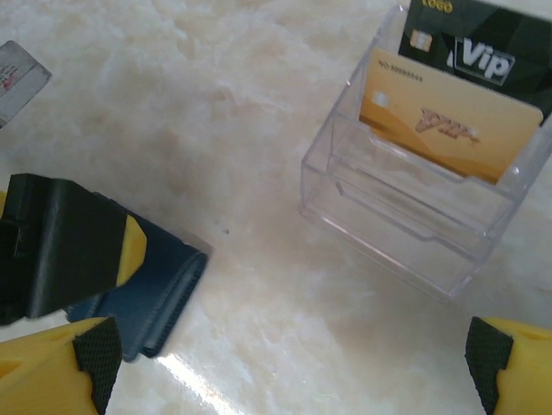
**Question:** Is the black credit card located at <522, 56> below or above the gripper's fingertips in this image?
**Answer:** above

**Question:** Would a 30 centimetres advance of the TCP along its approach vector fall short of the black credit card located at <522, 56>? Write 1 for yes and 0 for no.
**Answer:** 0

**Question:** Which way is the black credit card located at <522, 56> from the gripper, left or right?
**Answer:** right

